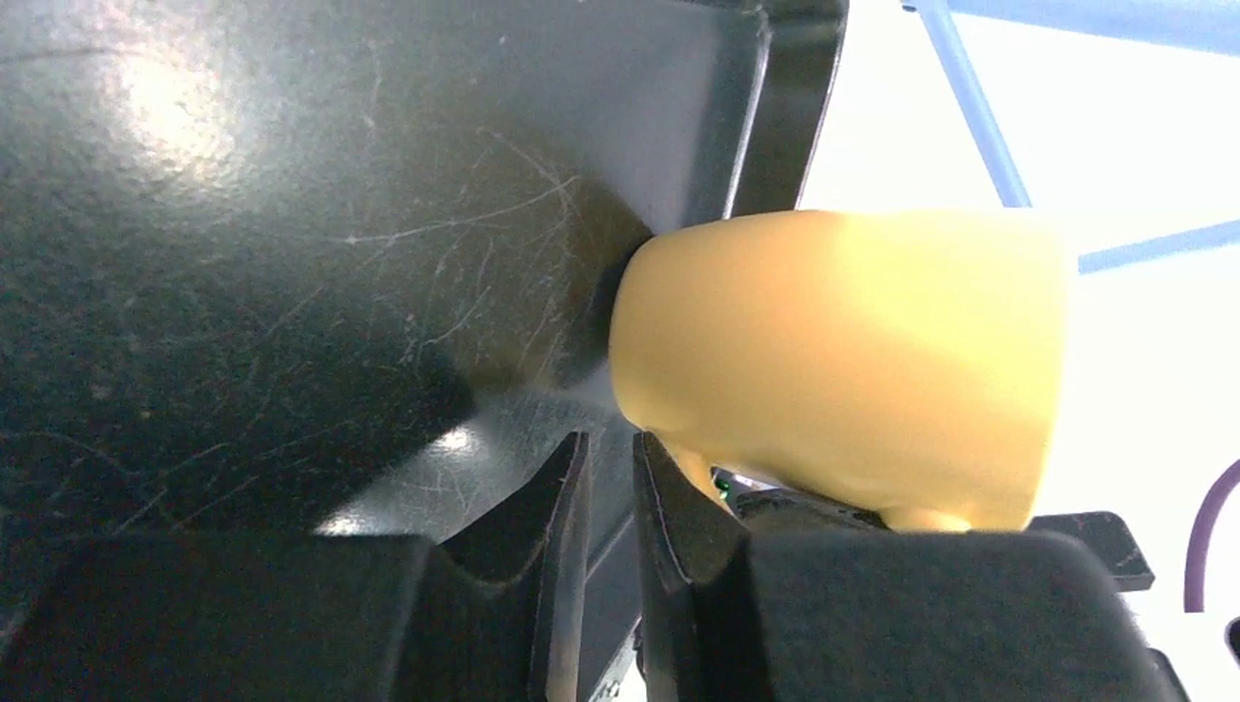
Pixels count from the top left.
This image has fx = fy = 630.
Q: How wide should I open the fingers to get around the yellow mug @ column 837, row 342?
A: approx. 0.070 meters
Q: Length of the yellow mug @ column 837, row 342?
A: approx. 0.102 meters
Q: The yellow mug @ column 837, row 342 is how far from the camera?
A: approx. 0.143 meters
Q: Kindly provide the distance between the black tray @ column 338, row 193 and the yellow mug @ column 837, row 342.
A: approx. 0.107 meters
